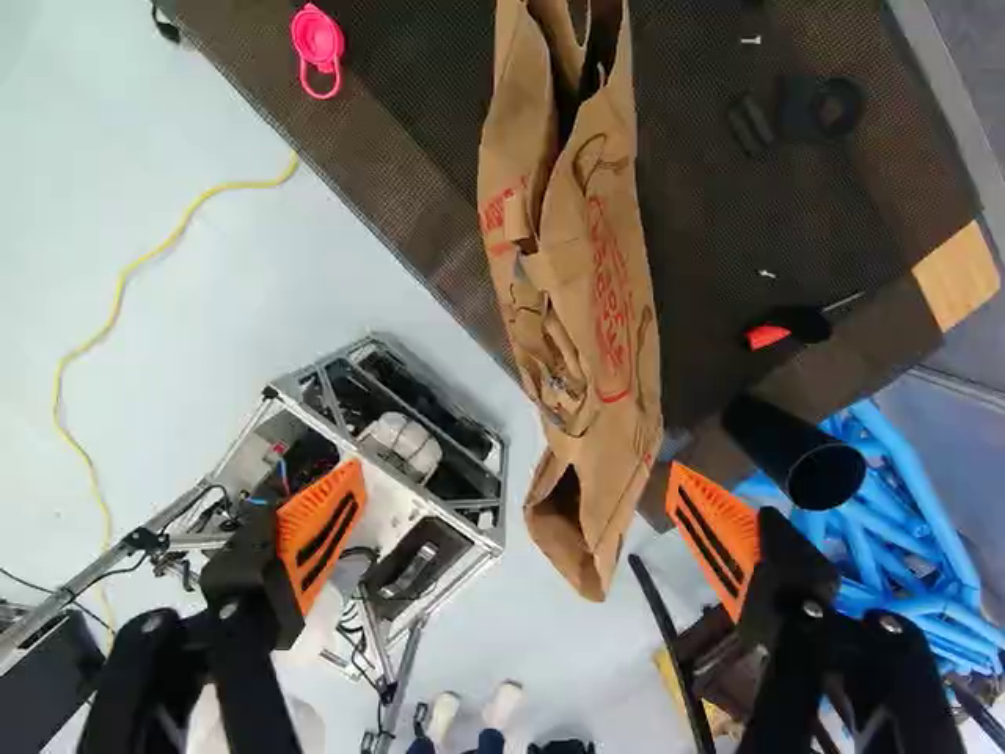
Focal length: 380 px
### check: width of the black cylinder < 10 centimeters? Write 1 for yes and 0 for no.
1

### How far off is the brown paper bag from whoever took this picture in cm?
19.9 centimeters

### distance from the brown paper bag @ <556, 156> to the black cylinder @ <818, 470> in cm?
49.0 centimeters

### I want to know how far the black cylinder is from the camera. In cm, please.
45.8 centimeters

